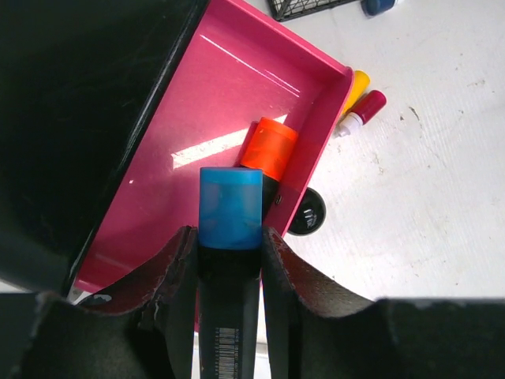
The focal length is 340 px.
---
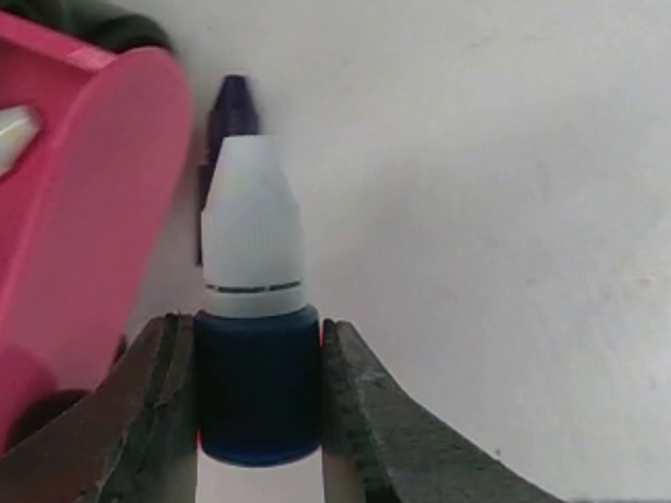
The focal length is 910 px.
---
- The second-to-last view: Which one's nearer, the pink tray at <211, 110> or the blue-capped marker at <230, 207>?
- the blue-capped marker
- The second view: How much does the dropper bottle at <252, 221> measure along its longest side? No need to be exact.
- 2 in
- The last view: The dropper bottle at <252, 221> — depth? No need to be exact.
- 6 in
